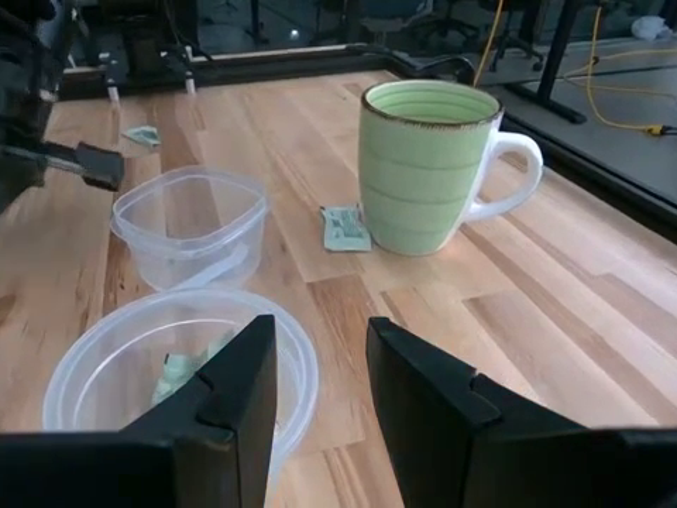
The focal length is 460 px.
**Question:** I'm curious how wide the green mug is. I need it in millimeters. Reply in plain English.
**Answer:** 115 mm

**Question:** Range to the green mug? I need it in millimeters. Reply in plain English.
**Answer:** Estimated at 262 mm.

